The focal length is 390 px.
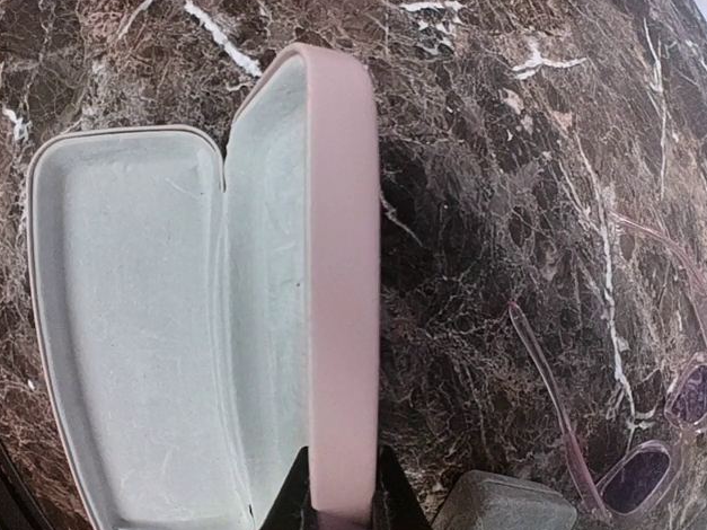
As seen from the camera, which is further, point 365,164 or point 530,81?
point 530,81

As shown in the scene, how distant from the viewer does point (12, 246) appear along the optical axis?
0.138m

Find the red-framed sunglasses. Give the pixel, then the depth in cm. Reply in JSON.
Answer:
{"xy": [634, 477], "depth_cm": 19.2}

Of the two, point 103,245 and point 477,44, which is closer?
point 103,245

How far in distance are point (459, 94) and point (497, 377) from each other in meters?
0.143

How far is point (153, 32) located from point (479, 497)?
273 millimetres

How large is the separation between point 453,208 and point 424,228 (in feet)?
0.059

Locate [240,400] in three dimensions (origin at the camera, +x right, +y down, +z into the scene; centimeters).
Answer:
(-4.3, 5.3, 13.9)

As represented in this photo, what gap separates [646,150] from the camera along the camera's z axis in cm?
20.5

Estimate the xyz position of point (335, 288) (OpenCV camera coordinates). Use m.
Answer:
(-0.003, 0.004, 0.062)

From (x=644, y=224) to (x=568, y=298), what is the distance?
85 millimetres

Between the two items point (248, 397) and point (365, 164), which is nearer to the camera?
point (365, 164)

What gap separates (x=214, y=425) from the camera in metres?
0.139

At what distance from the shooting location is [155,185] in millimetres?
130

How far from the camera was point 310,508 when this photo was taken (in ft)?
0.209

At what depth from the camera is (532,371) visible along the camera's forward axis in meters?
0.179

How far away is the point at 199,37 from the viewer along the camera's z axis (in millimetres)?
159

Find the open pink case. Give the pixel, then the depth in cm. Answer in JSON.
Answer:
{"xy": [343, 220], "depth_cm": 6.2}

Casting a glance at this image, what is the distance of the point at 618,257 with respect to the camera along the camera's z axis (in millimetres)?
193
